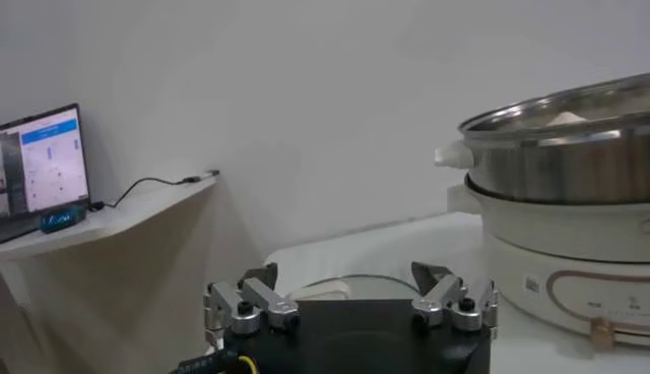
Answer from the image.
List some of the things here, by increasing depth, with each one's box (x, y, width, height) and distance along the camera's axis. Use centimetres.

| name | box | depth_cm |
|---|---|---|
| stainless steel steamer pot | [436, 74, 214, 130] | 27.2 |
| white electric cooker | [436, 74, 214, 275] | 29.6 |

